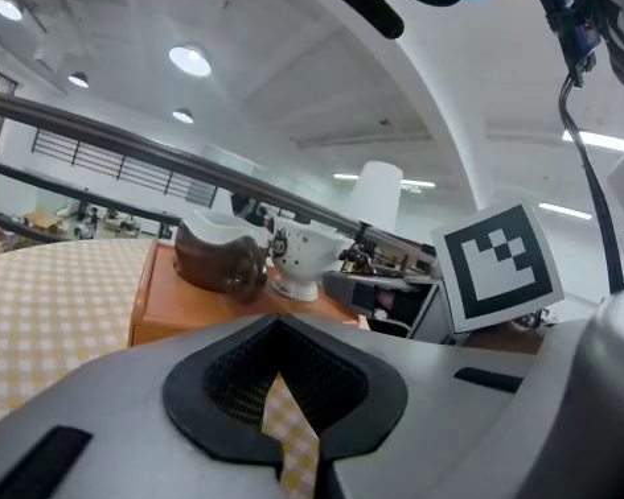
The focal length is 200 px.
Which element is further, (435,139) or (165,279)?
(435,139)

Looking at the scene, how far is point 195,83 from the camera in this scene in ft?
9.70

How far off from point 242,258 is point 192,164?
0.53m

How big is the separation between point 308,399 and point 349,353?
0.117ft

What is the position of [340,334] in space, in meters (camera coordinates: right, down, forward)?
(0.013, 0.038, 0.088)

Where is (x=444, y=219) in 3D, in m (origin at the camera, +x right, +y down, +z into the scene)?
(3.609, -0.693, 5.042)

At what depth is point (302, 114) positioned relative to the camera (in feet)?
13.26

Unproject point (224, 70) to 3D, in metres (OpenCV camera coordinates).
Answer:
(-1.625, -3.562, 2.735)

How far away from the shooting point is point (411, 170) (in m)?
4.89

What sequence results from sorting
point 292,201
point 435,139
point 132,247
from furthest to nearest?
point 435,139 → point 292,201 → point 132,247

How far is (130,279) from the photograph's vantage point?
0.20m

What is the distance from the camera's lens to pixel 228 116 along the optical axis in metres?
4.02

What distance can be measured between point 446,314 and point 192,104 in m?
5.46

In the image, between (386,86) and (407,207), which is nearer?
(386,86)

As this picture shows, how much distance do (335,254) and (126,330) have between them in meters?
0.23

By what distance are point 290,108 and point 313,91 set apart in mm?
969

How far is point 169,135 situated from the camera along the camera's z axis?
3.58 metres

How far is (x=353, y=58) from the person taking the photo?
2121 millimetres

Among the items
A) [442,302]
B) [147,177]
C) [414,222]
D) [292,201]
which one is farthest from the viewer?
[414,222]

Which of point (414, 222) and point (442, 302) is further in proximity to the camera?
point (414, 222)

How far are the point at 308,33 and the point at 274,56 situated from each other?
831 millimetres

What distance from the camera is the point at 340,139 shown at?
15.471ft

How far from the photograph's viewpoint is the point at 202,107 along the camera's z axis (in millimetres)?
3525
